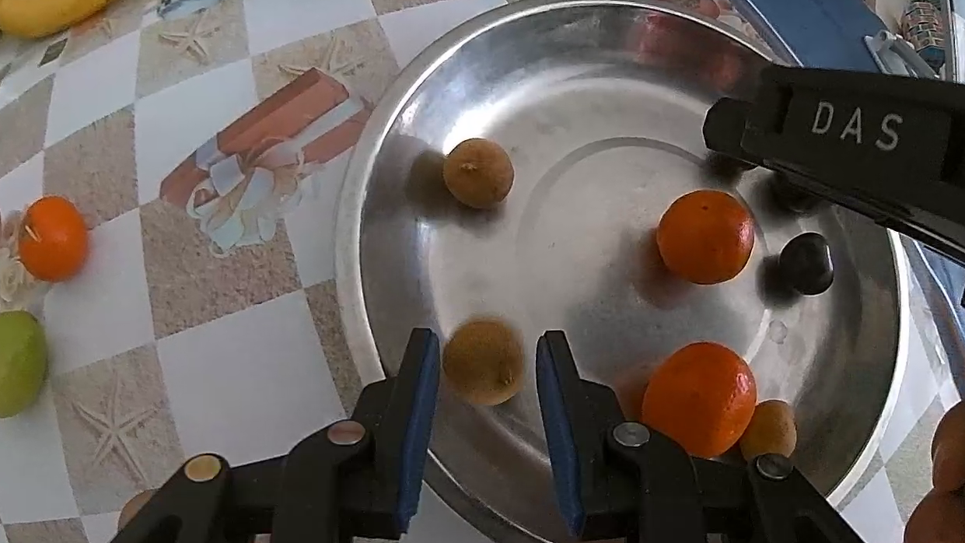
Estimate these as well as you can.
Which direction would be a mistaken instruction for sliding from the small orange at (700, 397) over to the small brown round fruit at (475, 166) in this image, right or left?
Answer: right
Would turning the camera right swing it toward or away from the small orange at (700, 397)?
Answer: toward
